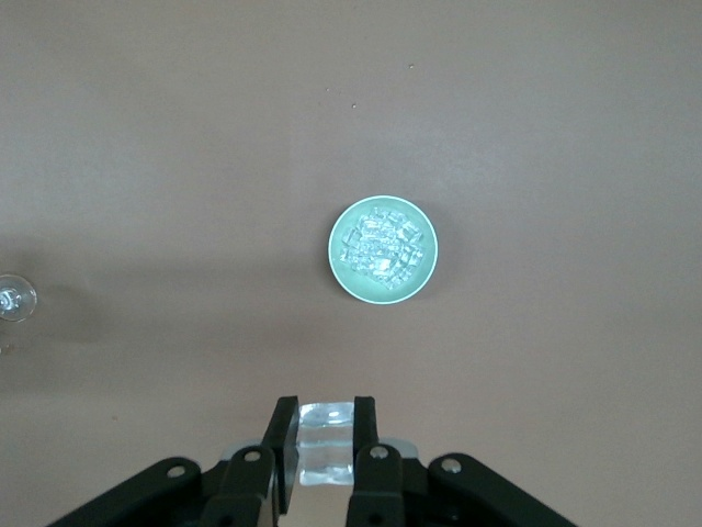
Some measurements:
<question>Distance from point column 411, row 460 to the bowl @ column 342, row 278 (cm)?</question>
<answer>42.9 cm</answer>
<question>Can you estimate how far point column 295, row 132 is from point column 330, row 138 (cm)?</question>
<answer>4.7 cm</answer>
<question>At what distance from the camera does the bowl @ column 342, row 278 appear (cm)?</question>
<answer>54.8 cm</answer>
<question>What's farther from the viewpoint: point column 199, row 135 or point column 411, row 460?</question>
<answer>Point column 199, row 135</answer>
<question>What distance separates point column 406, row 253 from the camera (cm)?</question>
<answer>55.4 cm</answer>
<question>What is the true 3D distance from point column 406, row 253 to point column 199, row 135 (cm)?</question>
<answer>31.5 cm</answer>
